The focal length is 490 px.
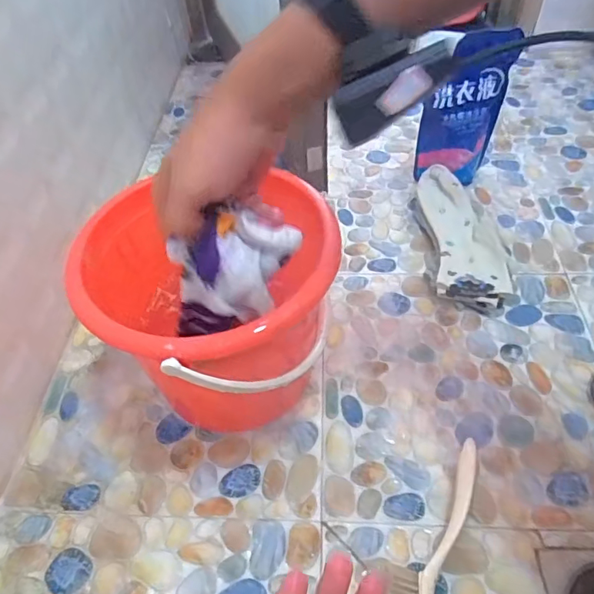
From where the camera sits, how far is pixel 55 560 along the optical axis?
42.7 cm

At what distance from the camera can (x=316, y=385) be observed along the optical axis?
52.5 cm

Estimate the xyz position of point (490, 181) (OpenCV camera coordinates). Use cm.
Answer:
(28.9, -17.3, 73.8)

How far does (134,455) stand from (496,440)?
352 millimetres

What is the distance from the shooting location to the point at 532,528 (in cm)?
42.9

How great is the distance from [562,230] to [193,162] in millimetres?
560

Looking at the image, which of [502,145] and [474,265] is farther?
[502,145]

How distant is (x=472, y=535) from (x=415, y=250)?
35.2cm

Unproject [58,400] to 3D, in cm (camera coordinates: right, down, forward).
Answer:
(-26.1, 11.4, 54.3)

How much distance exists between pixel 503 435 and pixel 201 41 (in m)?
1.015

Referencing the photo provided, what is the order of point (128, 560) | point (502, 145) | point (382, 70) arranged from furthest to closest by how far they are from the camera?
1. point (502, 145)
2. point (128, 560)
3. point (382, 70)

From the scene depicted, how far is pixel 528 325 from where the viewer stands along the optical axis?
567 mm

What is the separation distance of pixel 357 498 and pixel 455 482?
91mm

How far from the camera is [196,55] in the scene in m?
1.097

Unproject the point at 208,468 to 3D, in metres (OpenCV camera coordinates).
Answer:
(-0.085, 0.165, 0.475)

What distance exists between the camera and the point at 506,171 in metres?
0.750

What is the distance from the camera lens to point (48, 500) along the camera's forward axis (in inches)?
18.20

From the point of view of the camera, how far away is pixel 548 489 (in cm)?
45.0

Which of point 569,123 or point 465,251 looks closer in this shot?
point 465,251

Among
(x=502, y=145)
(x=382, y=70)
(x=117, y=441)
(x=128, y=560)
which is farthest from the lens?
(x=502, y=145)

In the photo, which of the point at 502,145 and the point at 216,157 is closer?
the point at 216,157

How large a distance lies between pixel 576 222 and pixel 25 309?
0.688 metres

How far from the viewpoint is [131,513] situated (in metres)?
0.449
